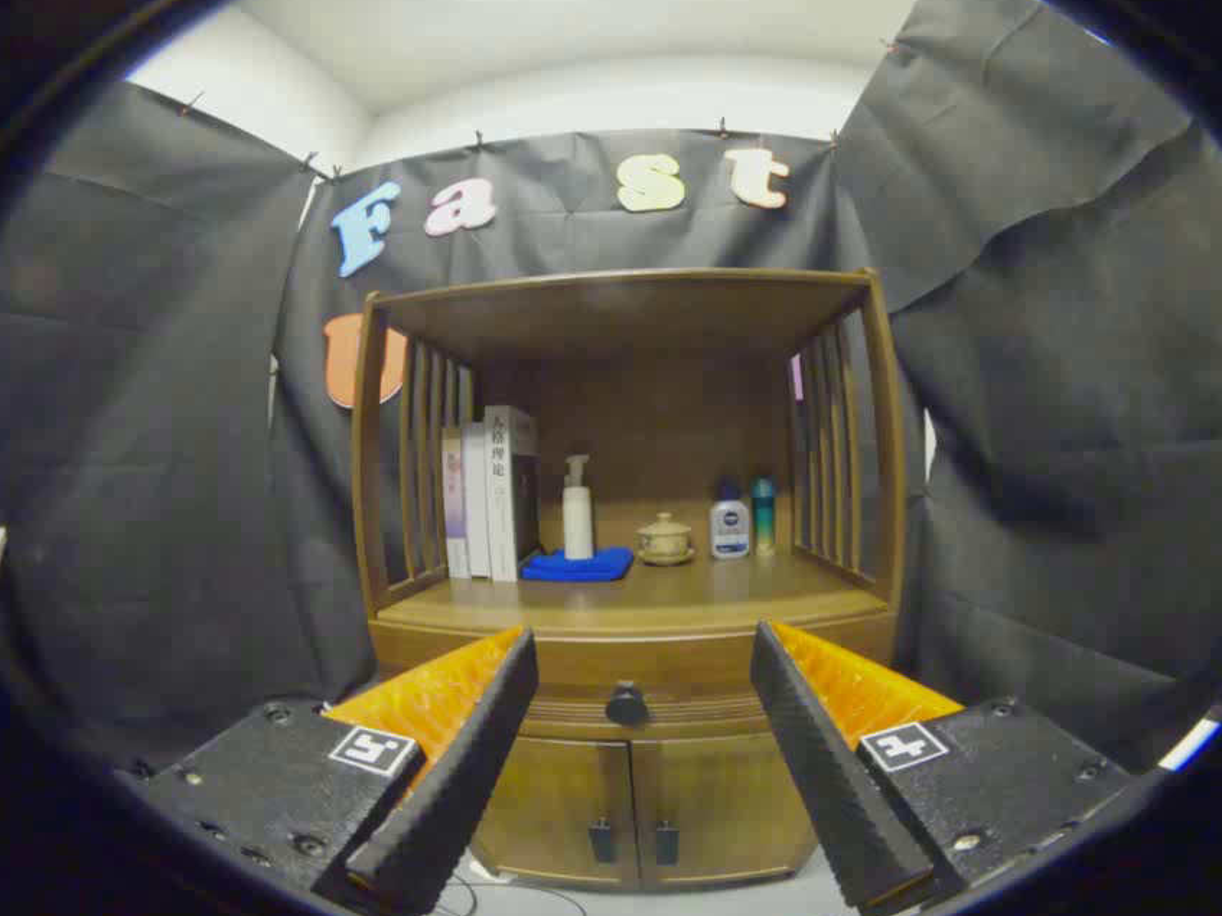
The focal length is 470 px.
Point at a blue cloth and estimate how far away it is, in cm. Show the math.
Location: (547, 567)
Edges: (525, 564), (629, 564)
Span in the image = 629 − 525 = 104 px
Physical span ≈ 14.3 cm
Distance = focal length × physical span ÷ span in the image = 470 × 14.3 ÷ 104 = 64.6 cm
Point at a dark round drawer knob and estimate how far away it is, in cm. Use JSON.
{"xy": [623, 704], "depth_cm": 35.3}
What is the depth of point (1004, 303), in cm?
64.5
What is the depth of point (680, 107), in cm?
136.2
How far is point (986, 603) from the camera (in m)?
0.70
